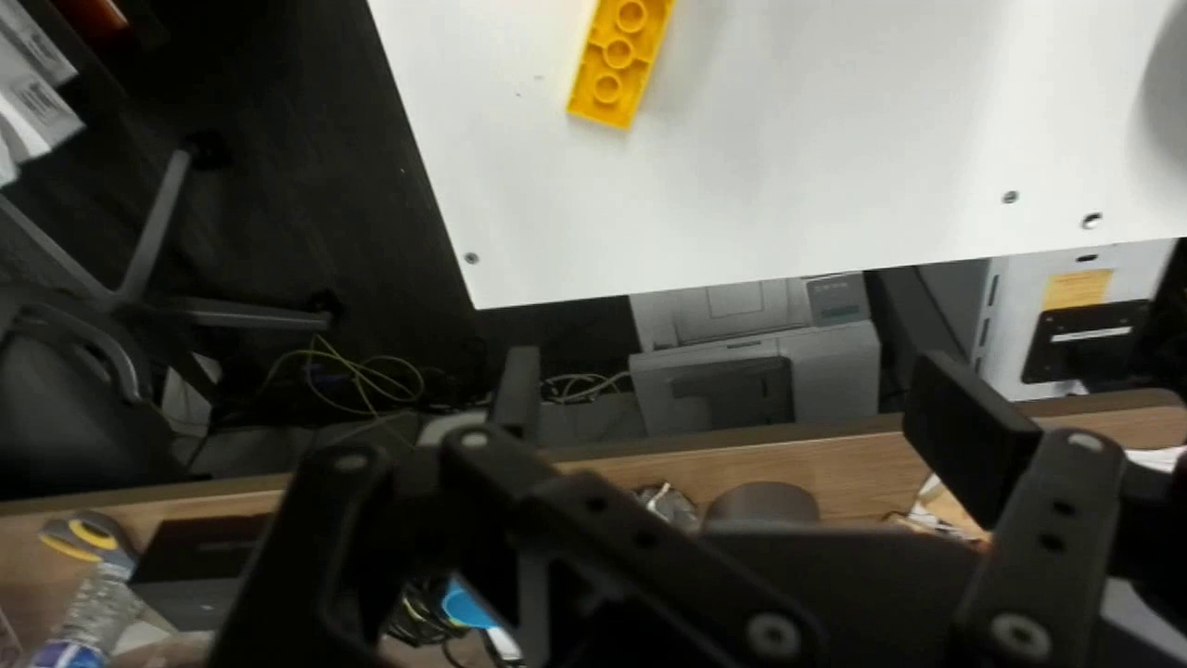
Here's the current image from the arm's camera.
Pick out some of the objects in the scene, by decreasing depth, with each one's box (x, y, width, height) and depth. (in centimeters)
black office chair: [0, 131, 333, 268], 131.3 cm
black office chair: [0, 285, 190, 215], 93.8 cm
clear plastic bottle: [29, 563, 115, 105], 80.6 cm
scissors: [38, 511, 100, 59], 77.3 cm
black box: [129, 515, 142, 117], 72.1 cm
yellow lego brick: [568, 0, 106, 130], 29.5 cm

